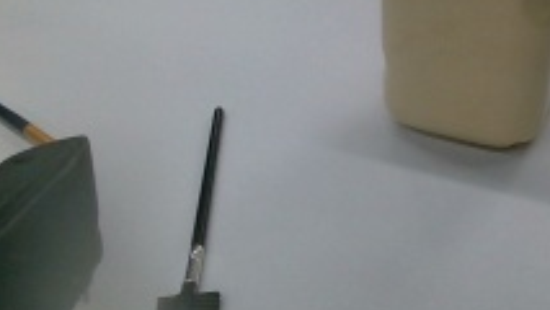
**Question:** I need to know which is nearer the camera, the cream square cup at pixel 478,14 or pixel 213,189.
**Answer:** cream square cup at pixel 478,14

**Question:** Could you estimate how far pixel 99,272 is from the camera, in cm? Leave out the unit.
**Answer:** 25.0

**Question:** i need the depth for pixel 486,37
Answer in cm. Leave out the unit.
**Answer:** 23.9

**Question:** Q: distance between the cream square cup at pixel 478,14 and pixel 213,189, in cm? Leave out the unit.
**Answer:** 15.0

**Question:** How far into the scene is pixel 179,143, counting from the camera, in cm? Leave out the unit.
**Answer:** 32.0

